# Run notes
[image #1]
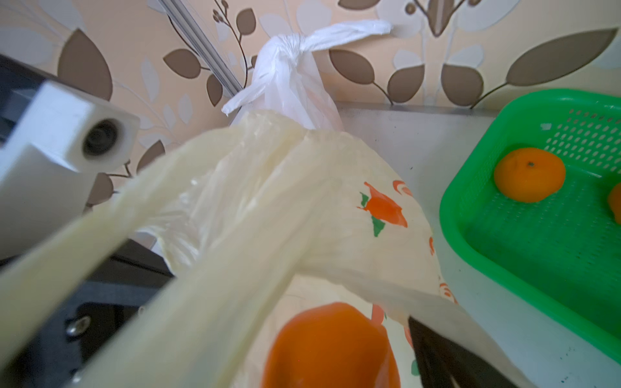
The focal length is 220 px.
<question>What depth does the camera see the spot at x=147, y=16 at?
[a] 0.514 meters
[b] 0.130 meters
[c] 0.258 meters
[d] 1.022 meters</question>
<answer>a</answer>
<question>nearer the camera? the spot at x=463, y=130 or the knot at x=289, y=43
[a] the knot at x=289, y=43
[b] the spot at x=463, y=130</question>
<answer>a</answer>
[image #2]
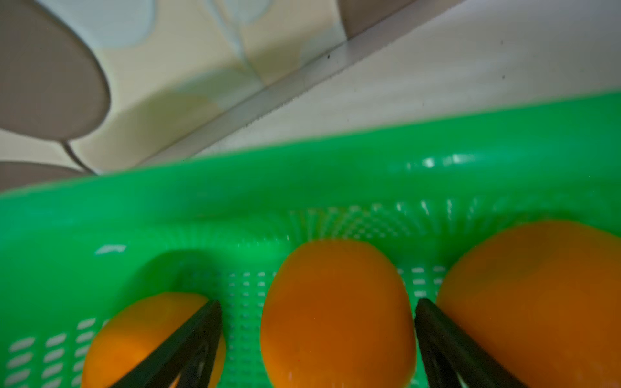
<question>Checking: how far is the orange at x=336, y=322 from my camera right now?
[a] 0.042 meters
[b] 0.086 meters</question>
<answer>b</answer>
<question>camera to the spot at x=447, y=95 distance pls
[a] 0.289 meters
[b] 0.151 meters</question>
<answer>b</answer>
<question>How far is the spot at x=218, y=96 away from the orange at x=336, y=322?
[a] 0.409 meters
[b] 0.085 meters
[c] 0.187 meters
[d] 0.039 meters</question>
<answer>c</answer>
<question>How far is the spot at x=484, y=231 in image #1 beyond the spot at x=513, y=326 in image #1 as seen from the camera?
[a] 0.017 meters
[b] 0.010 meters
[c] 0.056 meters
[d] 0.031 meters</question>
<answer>c</answer>
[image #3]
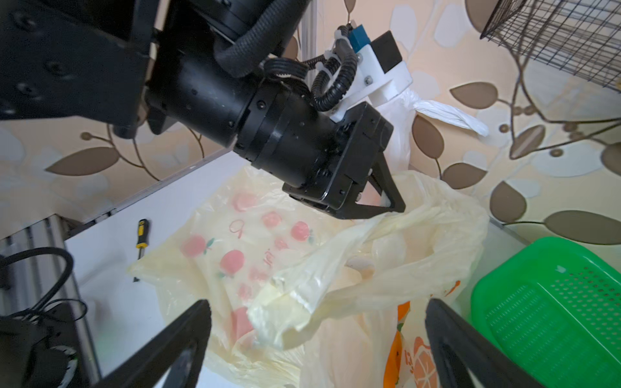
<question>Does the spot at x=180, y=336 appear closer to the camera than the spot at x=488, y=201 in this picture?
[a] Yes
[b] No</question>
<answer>a</answer>
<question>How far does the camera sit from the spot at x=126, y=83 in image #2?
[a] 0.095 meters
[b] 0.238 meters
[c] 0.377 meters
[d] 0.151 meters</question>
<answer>d</answer>
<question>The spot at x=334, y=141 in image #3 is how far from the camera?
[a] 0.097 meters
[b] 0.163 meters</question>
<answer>b</answer>
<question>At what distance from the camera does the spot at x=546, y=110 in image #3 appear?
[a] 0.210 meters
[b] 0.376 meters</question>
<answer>b</answer>
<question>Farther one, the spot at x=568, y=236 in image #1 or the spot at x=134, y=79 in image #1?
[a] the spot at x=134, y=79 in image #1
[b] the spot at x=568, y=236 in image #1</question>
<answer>a</answer>
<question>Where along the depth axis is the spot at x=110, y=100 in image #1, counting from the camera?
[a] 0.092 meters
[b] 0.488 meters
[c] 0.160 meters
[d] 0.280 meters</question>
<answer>b</answer>
